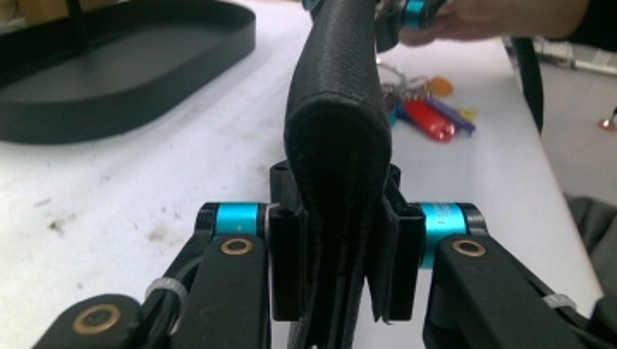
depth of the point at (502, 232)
approx. 8.1 inches
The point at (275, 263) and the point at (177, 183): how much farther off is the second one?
approx. 5.3 inches
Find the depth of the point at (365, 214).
approx. 3.1 inches
